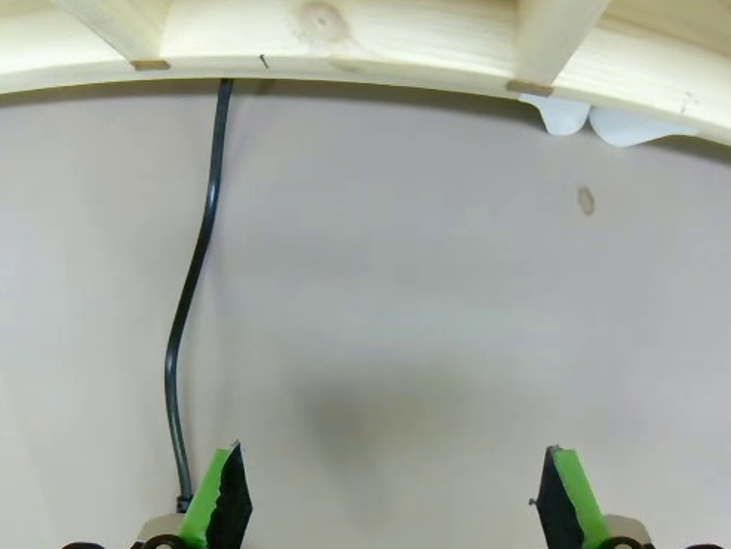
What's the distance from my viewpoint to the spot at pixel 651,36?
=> 21.8 centimeters
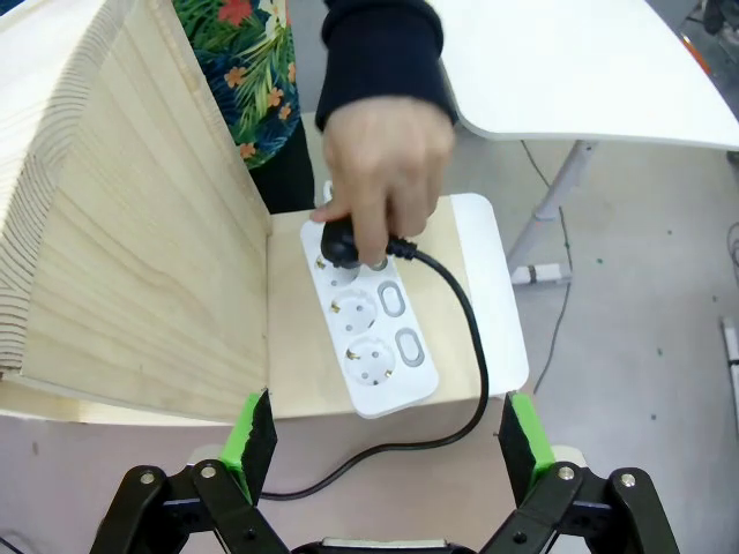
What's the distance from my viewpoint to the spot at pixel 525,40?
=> 59.5 centimeters
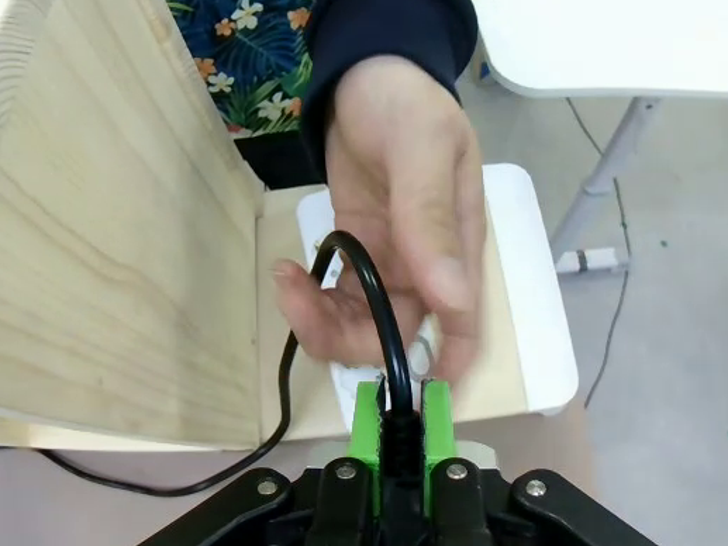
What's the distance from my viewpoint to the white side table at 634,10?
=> 55.9 centimeters
